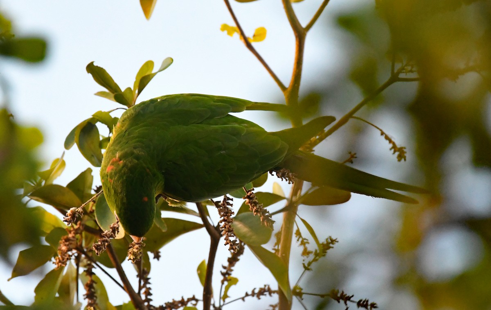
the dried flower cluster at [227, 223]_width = 11 mm
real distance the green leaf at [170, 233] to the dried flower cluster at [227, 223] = 108 mm
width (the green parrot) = 87 mm
